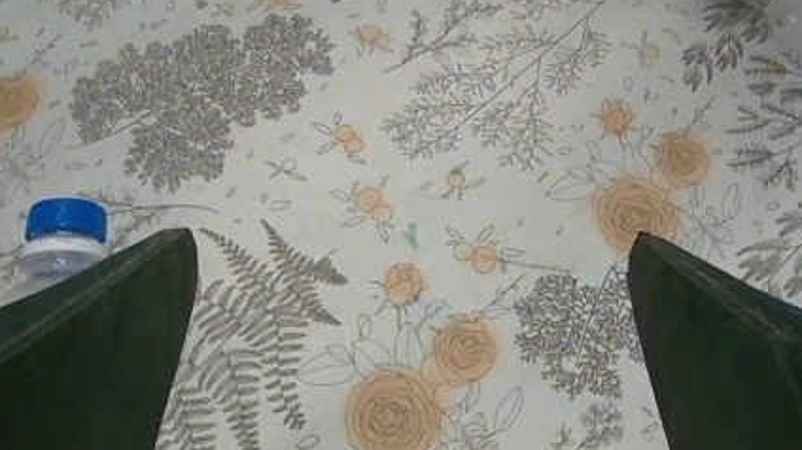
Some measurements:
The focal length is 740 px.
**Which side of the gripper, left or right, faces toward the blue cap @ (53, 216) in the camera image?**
Left.

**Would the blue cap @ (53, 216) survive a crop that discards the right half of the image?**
Yes.

